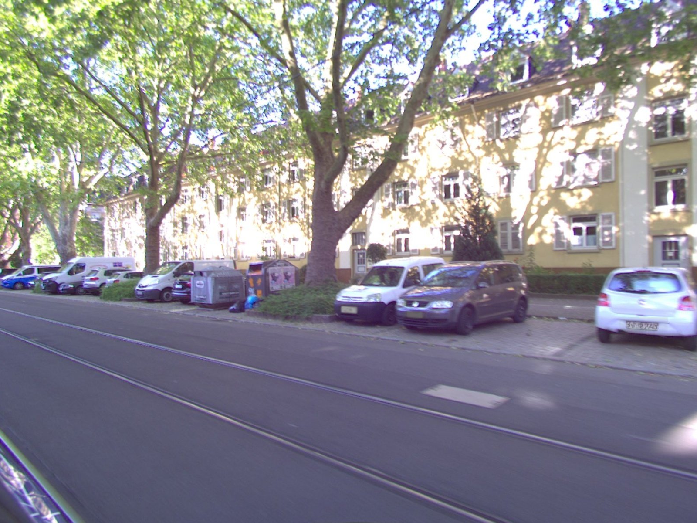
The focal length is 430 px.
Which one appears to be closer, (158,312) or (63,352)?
(63,352)

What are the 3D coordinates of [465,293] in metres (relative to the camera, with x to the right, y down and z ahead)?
(2.62, 0.69, 9.64)

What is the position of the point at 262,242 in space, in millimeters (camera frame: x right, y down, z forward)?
(-7199, -1580, 36511)

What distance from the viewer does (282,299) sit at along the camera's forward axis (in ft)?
43.9

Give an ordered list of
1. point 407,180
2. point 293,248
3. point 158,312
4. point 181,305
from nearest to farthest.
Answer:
point 158,312, point 181,305, point 407,180, point 293,248

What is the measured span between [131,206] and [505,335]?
176 feet

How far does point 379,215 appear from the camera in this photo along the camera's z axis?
27.9m

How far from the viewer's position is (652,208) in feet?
59.0

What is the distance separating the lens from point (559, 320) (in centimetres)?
1133

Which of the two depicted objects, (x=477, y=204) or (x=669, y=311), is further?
(x=477, y=204)

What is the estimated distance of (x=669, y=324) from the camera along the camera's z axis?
293 inches

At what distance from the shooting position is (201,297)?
1657cm

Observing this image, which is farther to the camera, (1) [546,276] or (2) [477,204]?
(2) [477,204]

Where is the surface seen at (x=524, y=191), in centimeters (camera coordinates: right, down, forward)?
(890, -345, 2173)

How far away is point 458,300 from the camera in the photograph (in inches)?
371

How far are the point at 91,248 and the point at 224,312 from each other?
189 ft

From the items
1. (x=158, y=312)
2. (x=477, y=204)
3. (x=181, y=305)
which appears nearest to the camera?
(x=158, y=312)

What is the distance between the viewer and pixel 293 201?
34.4 meters

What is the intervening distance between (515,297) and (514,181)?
699 inches

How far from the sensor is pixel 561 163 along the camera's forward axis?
20.5m

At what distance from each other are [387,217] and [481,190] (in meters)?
8.04

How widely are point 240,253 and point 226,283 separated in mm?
22951

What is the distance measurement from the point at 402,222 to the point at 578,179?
10066mm
